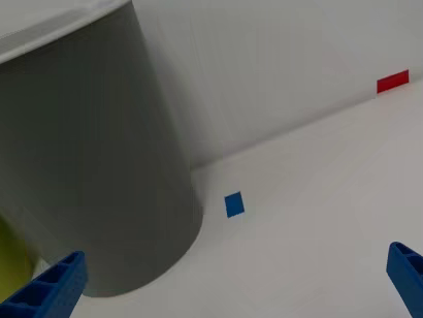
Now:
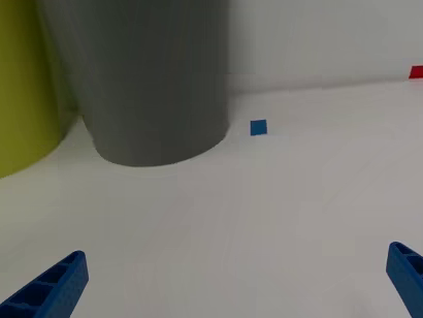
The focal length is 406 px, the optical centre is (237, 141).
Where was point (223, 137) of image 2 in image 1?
[200, 226]
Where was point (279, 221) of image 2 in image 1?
out of view
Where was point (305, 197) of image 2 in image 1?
[301, 295]
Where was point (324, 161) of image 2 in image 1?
[311, 235]
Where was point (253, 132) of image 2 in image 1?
[229, 213]
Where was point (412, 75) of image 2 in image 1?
[379, 90]
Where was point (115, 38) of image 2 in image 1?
[42, 186]
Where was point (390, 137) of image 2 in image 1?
[374, 182]
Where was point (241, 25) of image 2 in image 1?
[187, 94]
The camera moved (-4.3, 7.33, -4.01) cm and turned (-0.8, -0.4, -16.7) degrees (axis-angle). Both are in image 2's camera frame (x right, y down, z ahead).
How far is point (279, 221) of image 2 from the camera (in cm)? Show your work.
In image 1: out of view, so can't triangulate
Depth by eye ~ 32.3 cm
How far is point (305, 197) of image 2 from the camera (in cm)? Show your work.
In image 1: (301, 295)
Lens distortion: small
With the camera's turn undone = (301, 295) rotated by (0.8, 0.4, 16.7) degrees = (258, 301)
Disparity in y = 301 - 197 = 104 px
Pixels from centre = 301 - 141 = 160 px
Depth = (focal length * move down - pixels from centre * move ahead) / disparity = (406 * 7.33 - 160 * (-4.01)) / 104 = (2975.98 - (-641.6)) / 104 = 3617.58 / 104 = 34.8 cm
